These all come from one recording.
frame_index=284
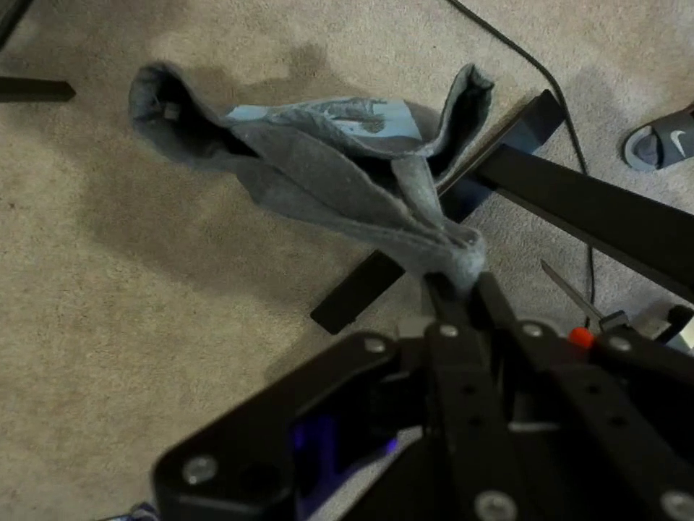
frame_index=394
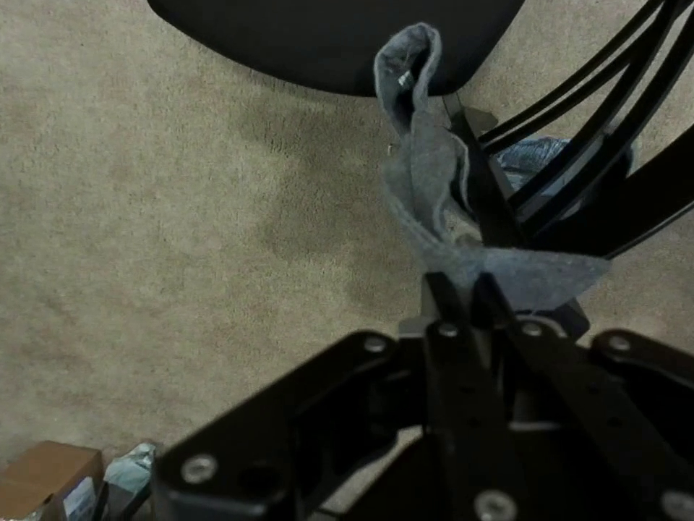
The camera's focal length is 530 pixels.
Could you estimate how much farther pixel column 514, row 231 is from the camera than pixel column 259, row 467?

0.208m

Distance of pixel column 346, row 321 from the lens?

1.263m

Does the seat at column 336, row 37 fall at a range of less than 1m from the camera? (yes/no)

Yes

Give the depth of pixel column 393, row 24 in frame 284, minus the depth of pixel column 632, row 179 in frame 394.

0.740m

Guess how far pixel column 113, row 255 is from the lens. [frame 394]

1.383m

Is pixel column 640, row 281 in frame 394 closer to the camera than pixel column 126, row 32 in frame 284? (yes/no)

No

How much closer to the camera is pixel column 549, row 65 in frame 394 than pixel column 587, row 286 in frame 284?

0.328m

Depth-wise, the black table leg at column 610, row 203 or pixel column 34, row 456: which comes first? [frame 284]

The black table leg at column 610, row 203

